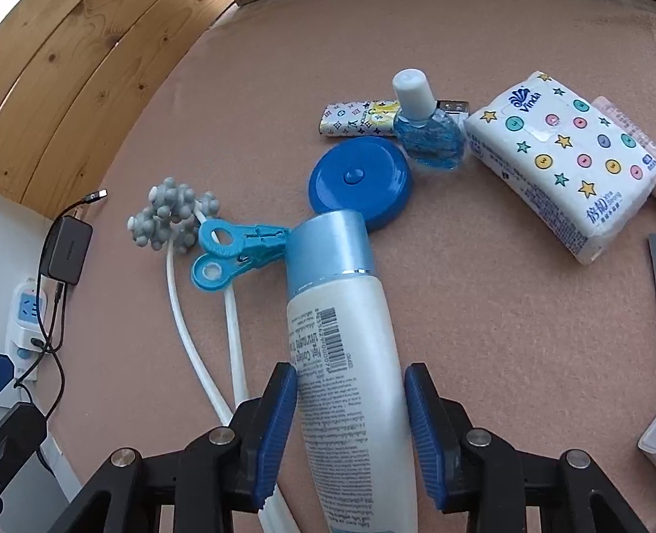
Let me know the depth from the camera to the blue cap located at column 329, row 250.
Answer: About 0.122 meters.
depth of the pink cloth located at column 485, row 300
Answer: About 0.125 meters.
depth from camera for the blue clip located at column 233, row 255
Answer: About 0.140 meters.
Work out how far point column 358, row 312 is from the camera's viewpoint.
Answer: About 0.112 meters.
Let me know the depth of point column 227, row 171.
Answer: About 0.221 meters.
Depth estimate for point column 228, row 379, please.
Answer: About 0.167 meters.
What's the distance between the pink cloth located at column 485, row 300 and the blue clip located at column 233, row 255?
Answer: About 0.105 meters.
